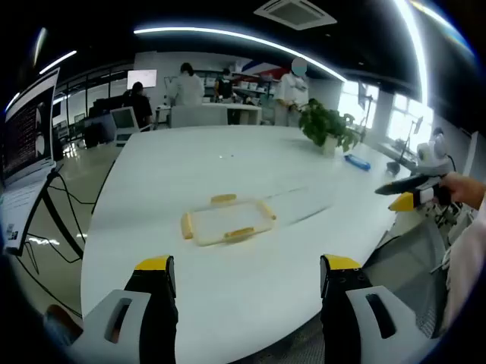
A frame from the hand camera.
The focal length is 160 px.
**Question:** What depth does the camera see the yellow latches at (187, 225) at? (in m) Tell me briefly.
**Answer:** 0.311 metres, roughly.

**Question:** How far does the yellow latches at (187, 225) sit from the white table at (190, 174)? (in m) Answer in a sentence.
**Answer:** It comes to 0.228 metres.

**Question:** Looking at this photo, would you say the white table at (190, 174) is nearer to the camera than the point at (182, 225)?
**Answer:** no

